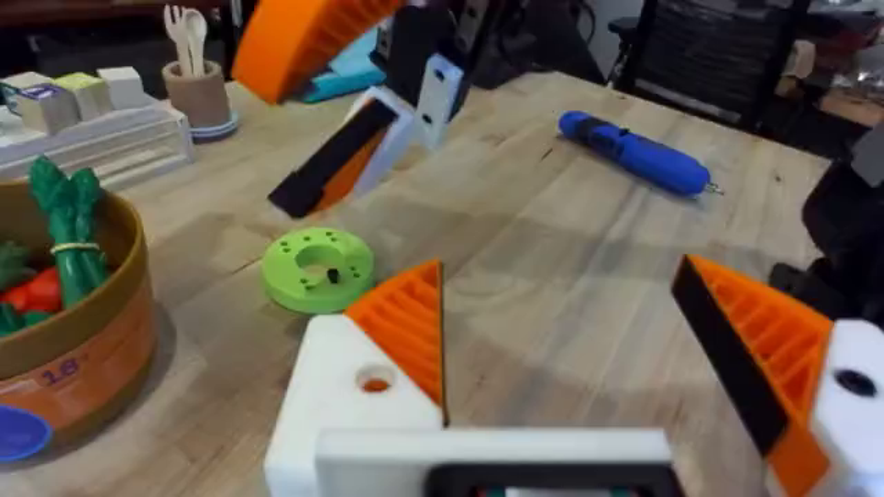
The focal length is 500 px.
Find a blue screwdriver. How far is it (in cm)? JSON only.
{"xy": [636, 149], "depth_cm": 61.5}
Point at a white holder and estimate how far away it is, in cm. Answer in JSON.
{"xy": [104, 149], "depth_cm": 45.9}
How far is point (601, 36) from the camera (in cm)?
242.3
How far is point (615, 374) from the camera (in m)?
0.373
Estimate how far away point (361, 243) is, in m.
0.423
